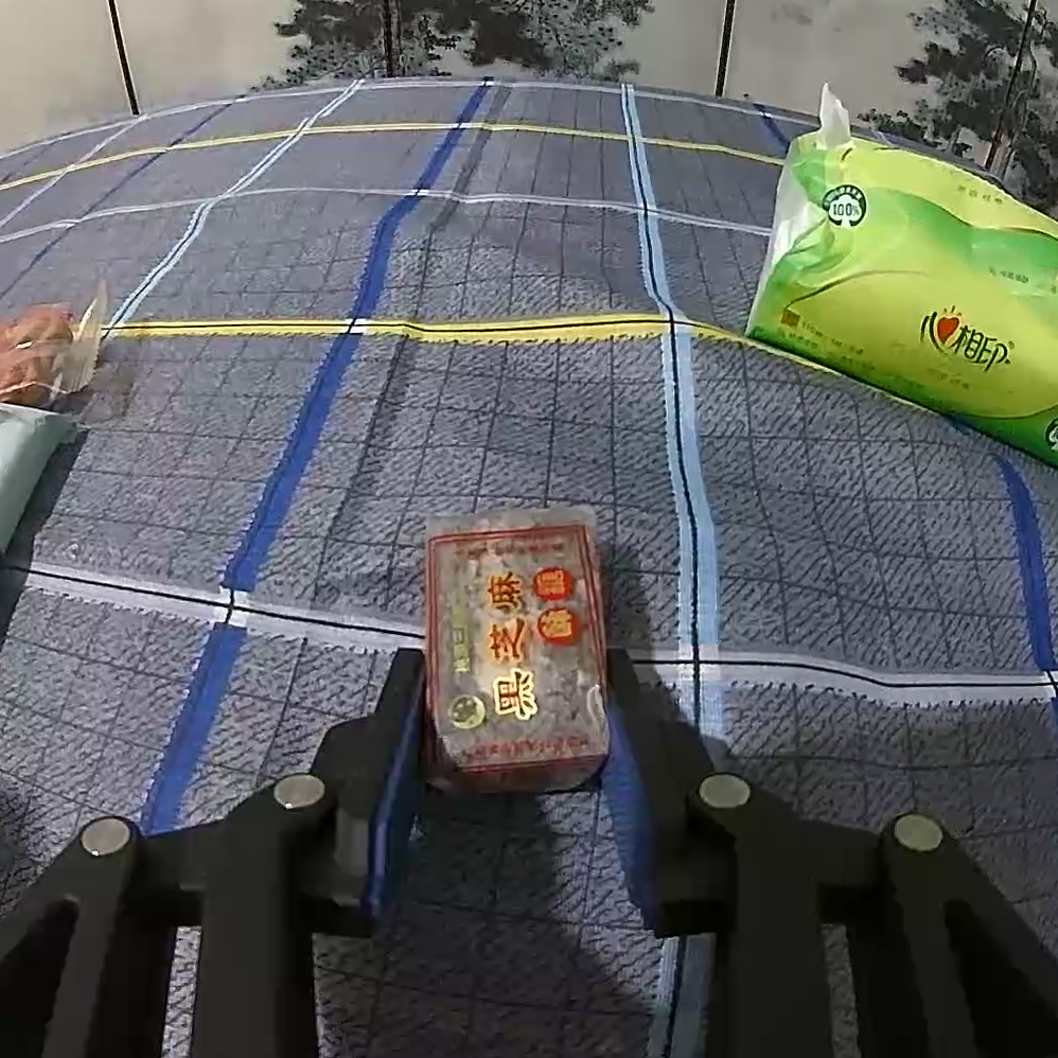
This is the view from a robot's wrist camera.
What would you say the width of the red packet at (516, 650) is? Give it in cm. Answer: Around 3.0cm, I'd say.
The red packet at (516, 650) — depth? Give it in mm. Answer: 109mm.
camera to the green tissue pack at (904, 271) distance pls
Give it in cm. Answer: Roughly 15.8cm from the viewpoint.
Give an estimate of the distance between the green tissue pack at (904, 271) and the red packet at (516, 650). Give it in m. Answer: Estimated: 0.156m.
